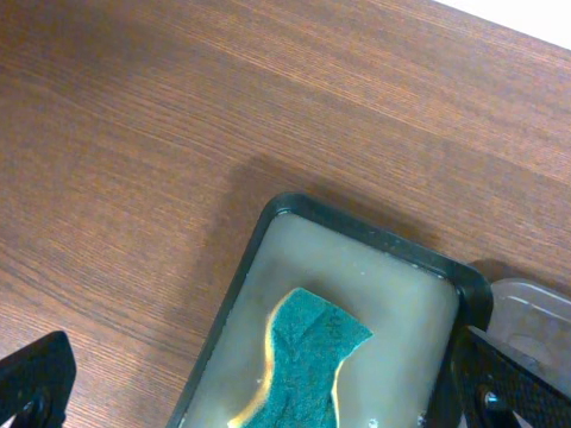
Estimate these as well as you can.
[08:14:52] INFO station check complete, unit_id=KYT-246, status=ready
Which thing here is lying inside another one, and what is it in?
The teal and yellow sponge is lying in the dark-rimmed tray.
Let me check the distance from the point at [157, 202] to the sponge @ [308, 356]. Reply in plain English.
About 17.8 centimeters, straight-line.
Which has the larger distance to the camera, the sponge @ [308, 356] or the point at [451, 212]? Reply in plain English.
The point at [451, 212], it's more distant.
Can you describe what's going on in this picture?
A tray with a dark rim and a greyish inside sits on a brown wood-grain surface, with a teal and yellow sponge lying in it. A clear plastic object is partly visible at the right. Black gripper fingers show at the lower left and lower right edges.
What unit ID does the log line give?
KYT-246
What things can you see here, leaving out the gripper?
sponge, tray, clear plastic object, wood-grain surface
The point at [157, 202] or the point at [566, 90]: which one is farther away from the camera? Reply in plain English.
That's the point at [566, 90].
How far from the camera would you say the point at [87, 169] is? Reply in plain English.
The depth is 33.2 centimeters.
